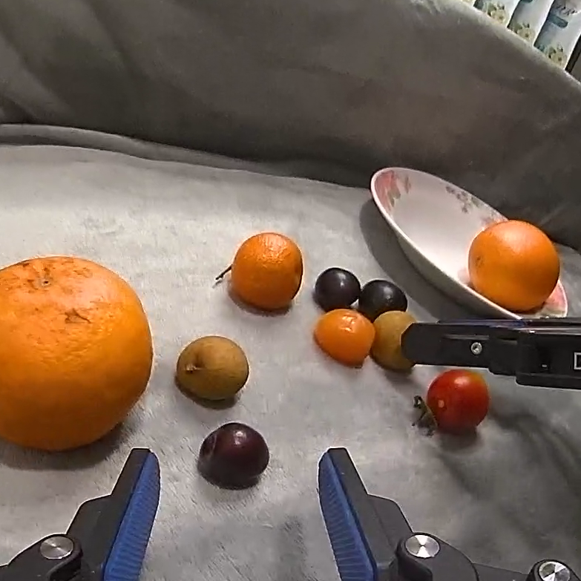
Input: For the dark plum, is its width over 35 mm?
Output: No.
Input: What's the range from the camera to the brown longan?
Output: Approximately 169 mm.
Input: Measure the width of the brown longan from the image.
Output: Approximately 29 mm.
Input: In terms of distance to the camera, which is greater: the dark plum or the folded grey cushion?
Output: The folded grey cushion.
